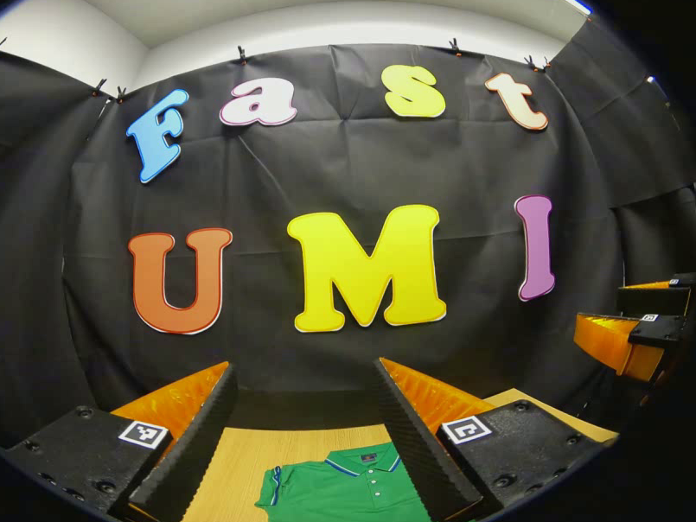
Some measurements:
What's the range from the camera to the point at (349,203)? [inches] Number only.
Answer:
23.9
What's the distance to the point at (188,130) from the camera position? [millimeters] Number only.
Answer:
653
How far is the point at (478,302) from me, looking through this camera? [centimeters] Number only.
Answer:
60.7
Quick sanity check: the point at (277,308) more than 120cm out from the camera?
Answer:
Nope.
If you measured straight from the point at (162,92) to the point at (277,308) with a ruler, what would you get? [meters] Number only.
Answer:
0.990
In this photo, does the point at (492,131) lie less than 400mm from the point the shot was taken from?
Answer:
Nope.
